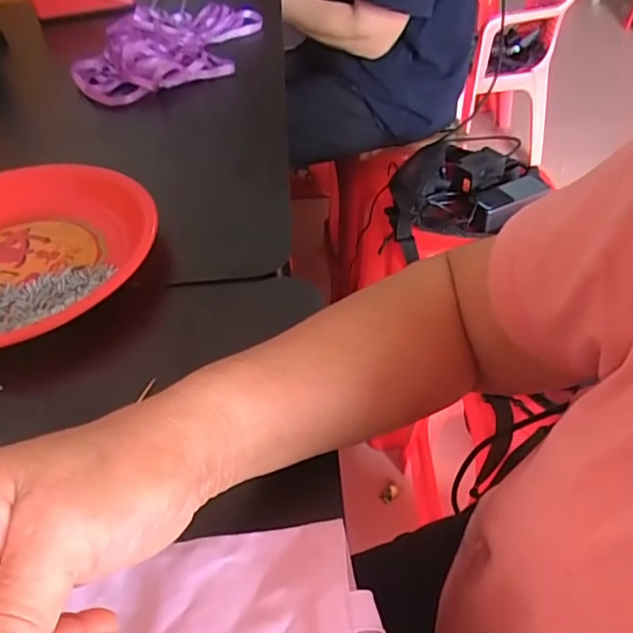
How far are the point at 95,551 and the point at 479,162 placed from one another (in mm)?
913

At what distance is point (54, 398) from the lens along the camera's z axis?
0.384 m

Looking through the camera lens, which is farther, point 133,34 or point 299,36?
point 299,36

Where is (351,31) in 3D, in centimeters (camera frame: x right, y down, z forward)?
(5.7, -46.4, 98.6)

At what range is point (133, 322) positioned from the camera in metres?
0.424

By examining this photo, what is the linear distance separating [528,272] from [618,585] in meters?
0.147

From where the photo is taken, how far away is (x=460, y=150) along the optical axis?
1068 millimetres

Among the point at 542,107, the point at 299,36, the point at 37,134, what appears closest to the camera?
the point at 37,134

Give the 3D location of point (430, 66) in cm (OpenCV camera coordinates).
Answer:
(20.2, -44.0, 105.9)

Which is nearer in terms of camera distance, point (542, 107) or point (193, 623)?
point (193, 623)

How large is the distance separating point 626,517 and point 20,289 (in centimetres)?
42.9

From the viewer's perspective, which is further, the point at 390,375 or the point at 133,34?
the point at 133,34

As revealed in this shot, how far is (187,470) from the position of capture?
21.8cm

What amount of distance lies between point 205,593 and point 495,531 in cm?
14.1

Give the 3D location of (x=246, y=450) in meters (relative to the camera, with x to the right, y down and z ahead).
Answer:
(-0.031, 0.060, 0.254)

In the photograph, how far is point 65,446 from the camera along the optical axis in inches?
7.54

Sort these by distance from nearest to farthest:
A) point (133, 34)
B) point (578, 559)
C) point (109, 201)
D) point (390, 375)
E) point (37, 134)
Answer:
point (578, 559), point (390, 375), point (109, 201), point (133, 34), point (37, 134)

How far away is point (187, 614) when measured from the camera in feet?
0.837

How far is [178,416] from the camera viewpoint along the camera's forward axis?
226 mm

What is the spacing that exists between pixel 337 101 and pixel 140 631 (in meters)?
1.012

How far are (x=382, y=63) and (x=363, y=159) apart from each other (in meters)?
0.196

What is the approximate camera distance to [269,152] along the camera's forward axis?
670mm

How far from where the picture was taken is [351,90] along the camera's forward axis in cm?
108.7
